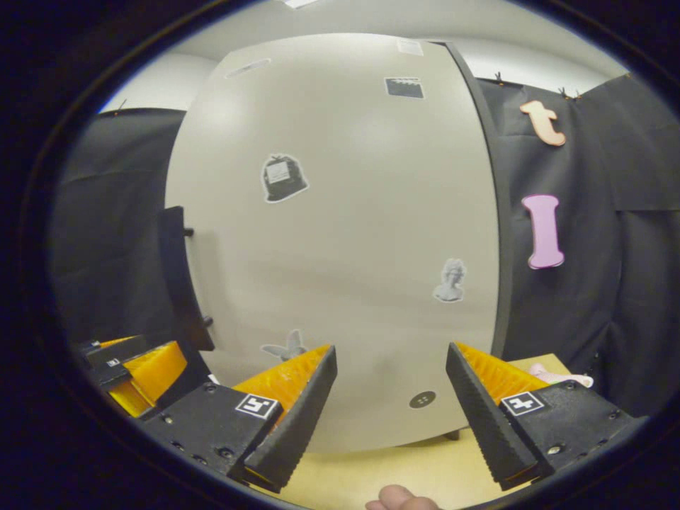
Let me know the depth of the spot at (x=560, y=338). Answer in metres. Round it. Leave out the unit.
0.55
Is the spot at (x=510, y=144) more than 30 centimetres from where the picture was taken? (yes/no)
Yes
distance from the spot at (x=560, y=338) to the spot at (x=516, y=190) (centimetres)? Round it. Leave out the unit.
76
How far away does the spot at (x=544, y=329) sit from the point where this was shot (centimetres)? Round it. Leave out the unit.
58
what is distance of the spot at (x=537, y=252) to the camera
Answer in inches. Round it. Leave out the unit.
23
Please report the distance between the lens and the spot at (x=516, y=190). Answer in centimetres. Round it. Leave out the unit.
59
